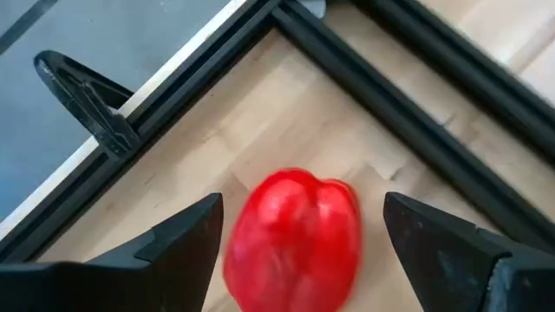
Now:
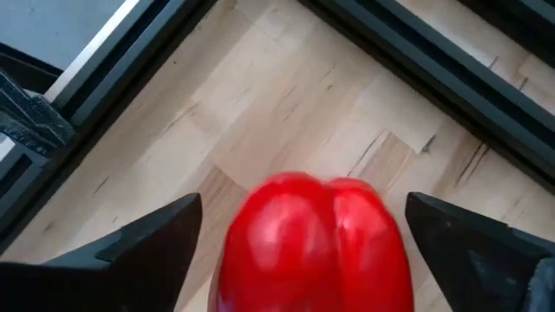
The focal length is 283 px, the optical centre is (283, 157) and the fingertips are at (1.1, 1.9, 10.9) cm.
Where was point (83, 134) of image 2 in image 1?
[143, 143]
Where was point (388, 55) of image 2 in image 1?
[370, 105]
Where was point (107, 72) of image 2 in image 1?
[167, 98]
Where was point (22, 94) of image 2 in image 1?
[107, 111]
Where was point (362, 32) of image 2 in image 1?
[351, 86]
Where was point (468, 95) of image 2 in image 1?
[423, 143]
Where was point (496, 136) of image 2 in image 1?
[446, 175]
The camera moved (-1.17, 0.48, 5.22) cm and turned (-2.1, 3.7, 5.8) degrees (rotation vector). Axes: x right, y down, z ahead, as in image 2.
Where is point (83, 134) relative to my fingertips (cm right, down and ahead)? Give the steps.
Same point in image 1: (143, 143)
Lens distortion: small
Without the rotation = (143, 143) rotated by (2.1, -3.7, -5.8) degrees = (118, 148)
Disparity in x = 118 - 83 = 35 px
Pixels from centre = 118 - 283 = -165 px
Depth = (focal length * move right - pixels from centre * move ahead) / disparity = (283 * (-1.17) - (-165) * 5.22) / 35 = (-331.11 - (-861.3)) / 35 = 530.19 / 35 = 15.1 cm
Right of the camera = (x - centre x) * depth / focal length = (83 - 283) * 15.1 / 283 = -10.7 cm
Down from the camera = (y - centre y) * depth / focal length = (134 - 157) * 15.1 / 283 = -1.2 cm
From the fingertips = (right, down, depth) - fingertips = (-10.7, -1.2, 15.1) - (1.1, 1.9, 10.9) = (-11.8, -3.1, 4.2) cm
Between the fingers? no
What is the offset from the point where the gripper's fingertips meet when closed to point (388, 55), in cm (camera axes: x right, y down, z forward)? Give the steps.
Same point in image 1: (370, 105)
Lens distortion: small
Without the rotation = (370, 105) rotated by (2.1, -3.7, -5.8) degrees = (345, 88)
Disparity in x = 345 - 388 = -43 px
Pixels from centre = 345 - 283 = 62 px
Depth = (focal length * move right - pixels from centre * move ahead) / disparity = (283 * (-1.17) - 62 * 5.22) / (-43) = (-331.11 - 323.64) / (-43) = -654.75 / (-43) = 15.2 cm
Right of the camera = (x - centre x) * depth / focal length = (388 - 283) * 15.2 / 283 = 5.6 cm
Down from the camera = (y - centre y) * depth / focal length = (55 - 157) * 15.2 / 283 = -5.5 cm
From the fingertips = (right, down, depth) - fingertips = (5.6, -5.5, 15.2) - (1.1, 1.9, 10.9) = (4.5, -7.4, 4.3) cm
Between the fingers? no
